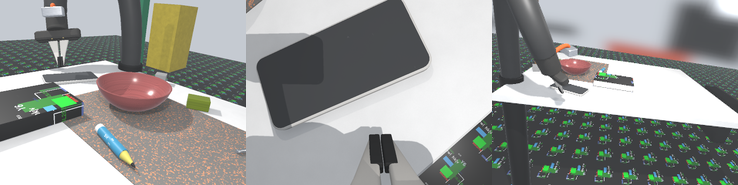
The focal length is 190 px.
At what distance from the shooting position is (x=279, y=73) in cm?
17.2

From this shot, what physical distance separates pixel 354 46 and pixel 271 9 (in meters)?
0.102

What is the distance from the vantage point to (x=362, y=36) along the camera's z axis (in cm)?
16.5

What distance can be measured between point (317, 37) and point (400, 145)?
12.1 cm

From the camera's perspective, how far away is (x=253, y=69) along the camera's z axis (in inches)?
7.29

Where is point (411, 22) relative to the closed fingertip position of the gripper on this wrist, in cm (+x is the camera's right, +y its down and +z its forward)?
(2.8, -9.5, 1.7)

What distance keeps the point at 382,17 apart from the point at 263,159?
166 mm

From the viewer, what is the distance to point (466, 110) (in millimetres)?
152

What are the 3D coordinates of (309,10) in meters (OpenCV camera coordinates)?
(-0.059, -0.082, 0.186)

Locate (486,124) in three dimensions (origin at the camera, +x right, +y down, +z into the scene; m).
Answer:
(0.475, 0.128, 0.758)

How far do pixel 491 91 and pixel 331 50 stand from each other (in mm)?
139

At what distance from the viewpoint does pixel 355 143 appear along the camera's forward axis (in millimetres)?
161

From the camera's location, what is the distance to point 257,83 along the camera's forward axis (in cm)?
18.2

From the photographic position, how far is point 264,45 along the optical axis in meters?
0.187

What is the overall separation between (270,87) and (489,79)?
7.48 inches

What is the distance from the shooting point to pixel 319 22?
0.598ft

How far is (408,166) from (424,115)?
0.058m

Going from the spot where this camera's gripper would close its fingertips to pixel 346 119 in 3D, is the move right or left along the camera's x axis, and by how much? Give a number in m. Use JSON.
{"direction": "left", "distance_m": 0.028}

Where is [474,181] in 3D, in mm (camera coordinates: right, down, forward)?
(414, 348, 735)

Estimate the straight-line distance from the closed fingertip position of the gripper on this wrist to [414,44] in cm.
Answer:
8.2

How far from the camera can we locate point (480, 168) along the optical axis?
738mm
